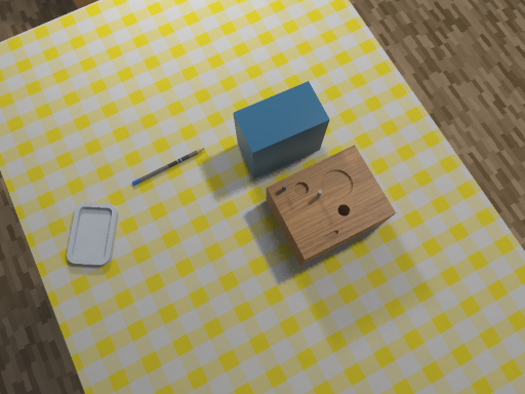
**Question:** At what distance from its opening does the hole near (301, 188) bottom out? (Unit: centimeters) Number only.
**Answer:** 0.6

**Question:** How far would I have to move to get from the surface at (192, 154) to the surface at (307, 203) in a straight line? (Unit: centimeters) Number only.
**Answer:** 22.0

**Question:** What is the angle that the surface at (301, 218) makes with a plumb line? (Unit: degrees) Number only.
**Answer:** 90

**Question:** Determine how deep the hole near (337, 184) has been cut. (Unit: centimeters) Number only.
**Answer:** 0.4

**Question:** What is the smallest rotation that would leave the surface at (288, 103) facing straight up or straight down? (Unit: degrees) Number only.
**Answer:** 0

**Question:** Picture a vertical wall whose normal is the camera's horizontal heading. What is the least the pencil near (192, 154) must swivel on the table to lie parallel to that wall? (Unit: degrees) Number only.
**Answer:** 28

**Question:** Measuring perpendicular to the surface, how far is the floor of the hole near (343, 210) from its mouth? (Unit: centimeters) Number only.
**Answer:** 2.9

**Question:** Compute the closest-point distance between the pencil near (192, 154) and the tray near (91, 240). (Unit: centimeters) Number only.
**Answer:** 4.5

